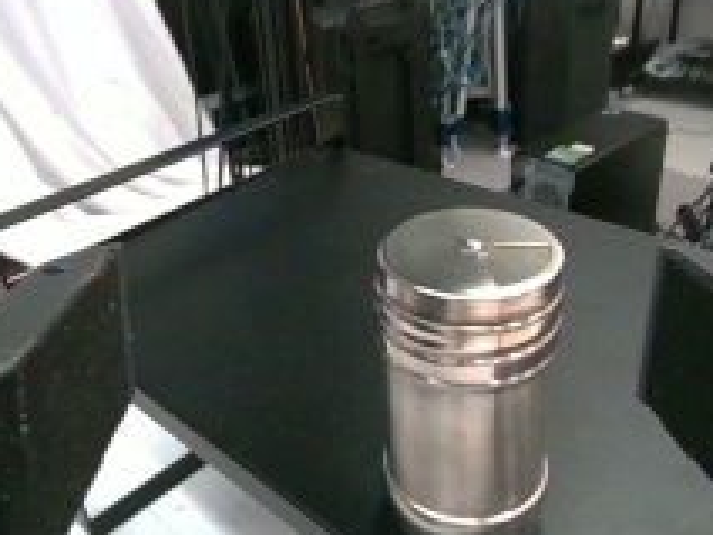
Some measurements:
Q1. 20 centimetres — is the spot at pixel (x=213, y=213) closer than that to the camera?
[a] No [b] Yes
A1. a

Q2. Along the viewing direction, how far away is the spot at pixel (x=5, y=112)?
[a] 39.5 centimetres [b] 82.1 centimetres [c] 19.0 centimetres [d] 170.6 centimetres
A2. d

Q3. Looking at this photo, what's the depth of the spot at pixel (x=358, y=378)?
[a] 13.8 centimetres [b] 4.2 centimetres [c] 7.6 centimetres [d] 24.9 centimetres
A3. d

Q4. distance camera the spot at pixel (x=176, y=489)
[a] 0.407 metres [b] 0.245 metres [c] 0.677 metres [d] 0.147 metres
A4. a

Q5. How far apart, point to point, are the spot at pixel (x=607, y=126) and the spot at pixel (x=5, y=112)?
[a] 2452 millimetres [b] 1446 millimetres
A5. b

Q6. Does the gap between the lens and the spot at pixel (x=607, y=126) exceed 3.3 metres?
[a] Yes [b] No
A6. b

